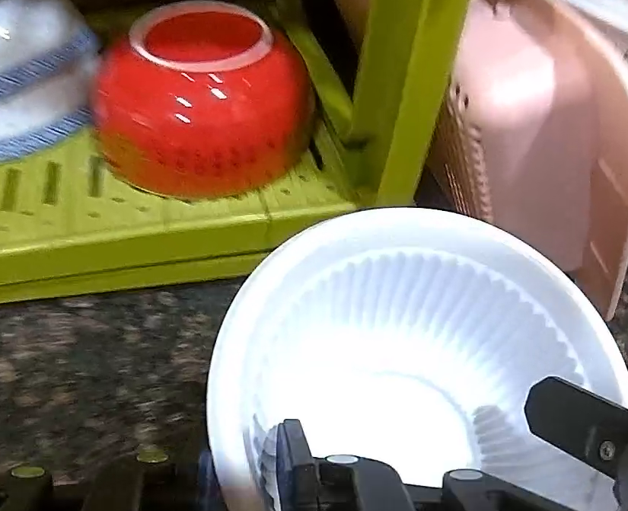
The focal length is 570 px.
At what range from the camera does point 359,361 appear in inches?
7.60

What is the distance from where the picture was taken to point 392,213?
17.4 cm

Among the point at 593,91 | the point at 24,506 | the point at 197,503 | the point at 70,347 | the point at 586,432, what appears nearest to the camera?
the point at 24,506

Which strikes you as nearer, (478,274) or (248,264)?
(478,274)

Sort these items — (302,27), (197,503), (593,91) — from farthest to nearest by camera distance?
1. (302,27)
2. (593,91)
3. (197,503)

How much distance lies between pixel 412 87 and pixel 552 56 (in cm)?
6.2

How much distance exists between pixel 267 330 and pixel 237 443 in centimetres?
3.9

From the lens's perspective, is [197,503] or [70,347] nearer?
[197,503]

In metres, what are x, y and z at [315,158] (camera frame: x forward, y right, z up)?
(0.311, 0.001, 0.054)

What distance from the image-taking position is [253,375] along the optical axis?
5.92 inches

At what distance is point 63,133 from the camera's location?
0.299m

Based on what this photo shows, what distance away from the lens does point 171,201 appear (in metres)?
0.279

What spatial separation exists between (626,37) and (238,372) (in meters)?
0.321

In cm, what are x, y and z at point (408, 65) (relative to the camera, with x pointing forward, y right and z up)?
(21.3, 3.8, 7.5)

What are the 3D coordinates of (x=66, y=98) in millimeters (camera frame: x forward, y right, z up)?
(293, -138, 91)

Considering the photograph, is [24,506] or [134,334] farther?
[134,334]

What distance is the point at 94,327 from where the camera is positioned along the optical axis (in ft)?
0.940

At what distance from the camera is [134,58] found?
256 mm

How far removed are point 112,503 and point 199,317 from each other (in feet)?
0.731

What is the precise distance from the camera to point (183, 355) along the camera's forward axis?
28.2 cm

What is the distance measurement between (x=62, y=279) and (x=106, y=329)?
3.6cm

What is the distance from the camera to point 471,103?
224mm

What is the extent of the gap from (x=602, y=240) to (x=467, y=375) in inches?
5.06
